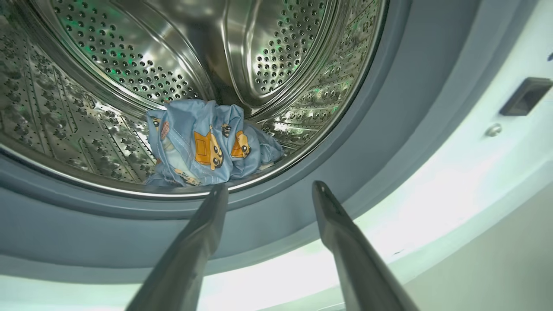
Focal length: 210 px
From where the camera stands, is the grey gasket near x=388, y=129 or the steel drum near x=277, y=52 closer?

grey gasket

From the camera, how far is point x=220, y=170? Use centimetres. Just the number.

25.4

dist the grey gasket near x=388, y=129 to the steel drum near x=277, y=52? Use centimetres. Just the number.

31.5

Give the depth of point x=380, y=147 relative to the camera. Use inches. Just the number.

5.1

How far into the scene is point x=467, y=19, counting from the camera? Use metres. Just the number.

0.076

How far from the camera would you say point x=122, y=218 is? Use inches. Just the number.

7.1

